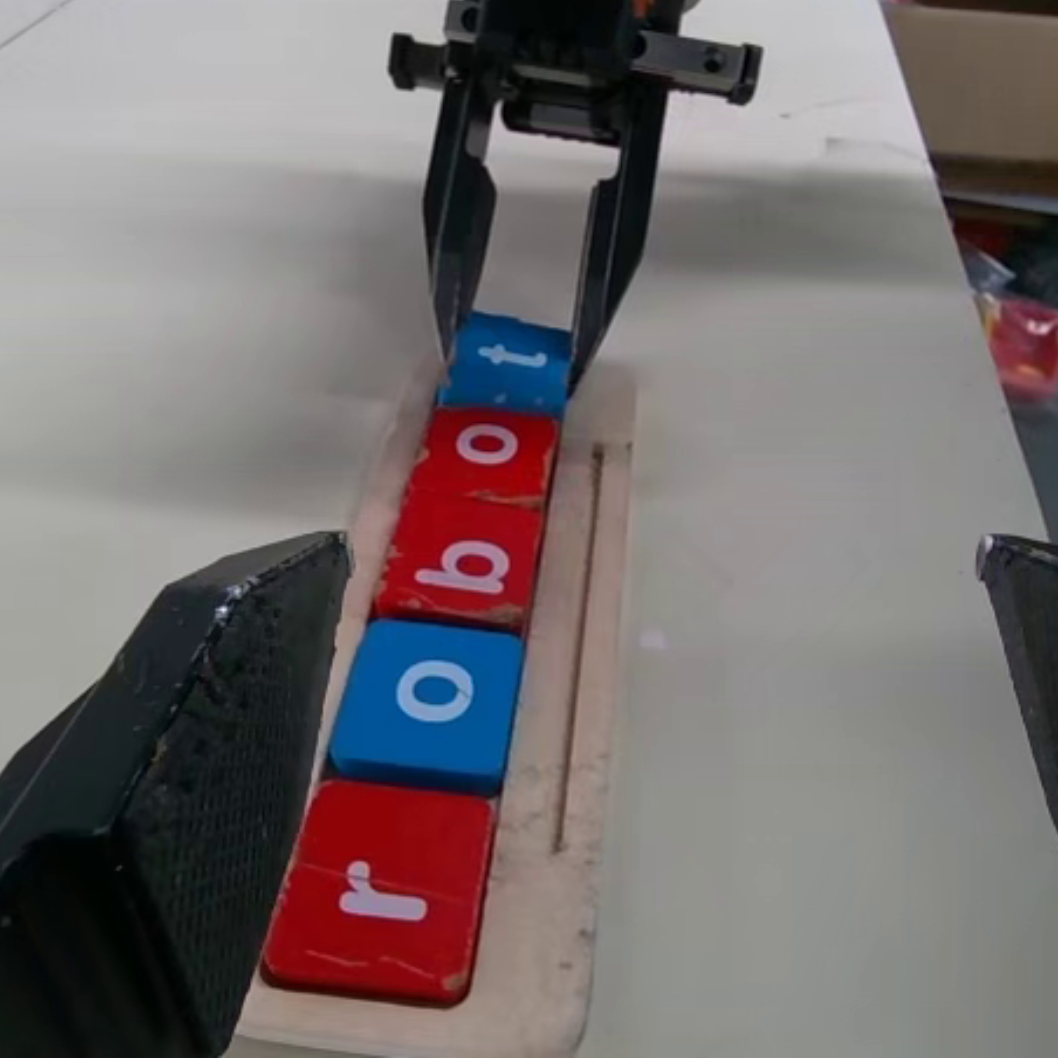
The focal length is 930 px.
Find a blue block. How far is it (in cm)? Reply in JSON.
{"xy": [424, 719], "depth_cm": 17.0}
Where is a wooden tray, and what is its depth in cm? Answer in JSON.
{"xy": [532, 974], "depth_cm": 14.6}
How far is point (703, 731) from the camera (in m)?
0.18
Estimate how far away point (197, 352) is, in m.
0.26
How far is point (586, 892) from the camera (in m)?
0.15
